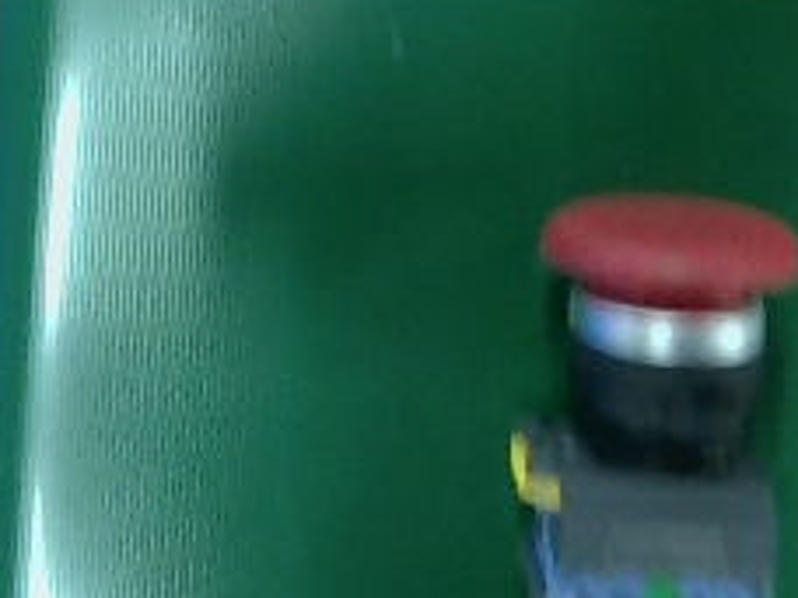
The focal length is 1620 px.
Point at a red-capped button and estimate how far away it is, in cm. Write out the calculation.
Position in the image: (635, 246)
Endpoints: (670, 309), (677, 197)
Size in pixels = √((677 − 670)² + (309 − 197)²) = 112 px
Real size ≈ 1.8 cm
Distance = focal length × real size / size in pixels = 1620 × 1.8 / 112 = 26.0 cm
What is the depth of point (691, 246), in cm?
25.5
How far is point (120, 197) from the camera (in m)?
0.264
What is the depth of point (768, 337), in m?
0.267
